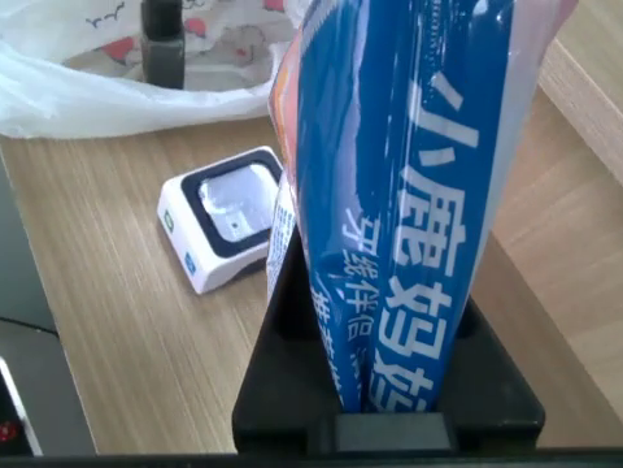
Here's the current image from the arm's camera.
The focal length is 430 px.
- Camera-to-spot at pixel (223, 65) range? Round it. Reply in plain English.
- Around 51 cm.
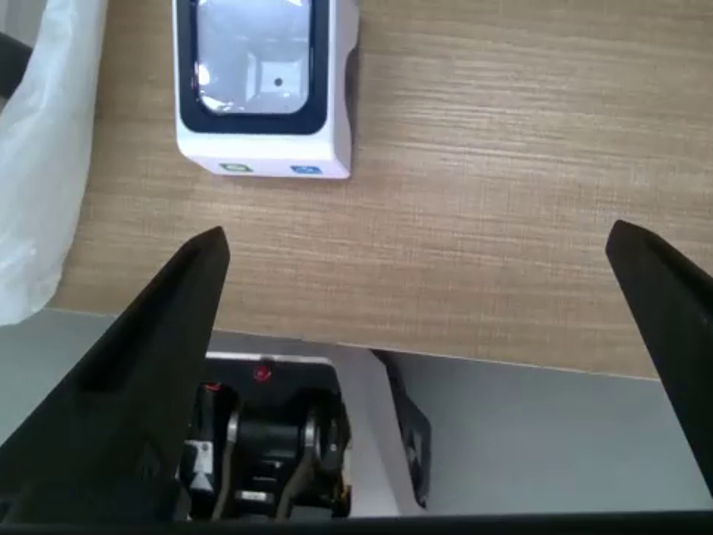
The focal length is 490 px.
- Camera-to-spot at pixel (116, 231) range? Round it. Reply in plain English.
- Around 35 cm.
